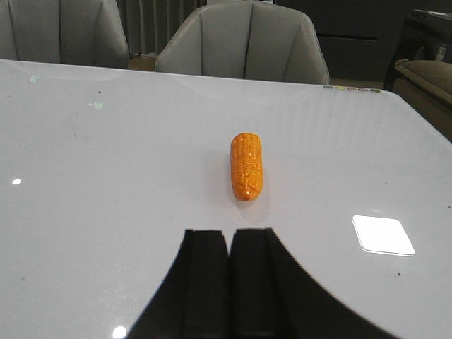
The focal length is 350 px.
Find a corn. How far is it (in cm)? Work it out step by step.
Position in the image: (246, 165)
Edge pixels: (230, 167), (263, 167)
Size in pixels = 263 - 230 = 33 px
Actual size ≈ 4.1 cm
Distance from the camera = focal length · actual size / size in pixels = 350 · 4.1 / 33 = 43.5 cm
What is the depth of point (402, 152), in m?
0.571
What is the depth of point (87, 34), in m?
1.096
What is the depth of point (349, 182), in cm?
47.9
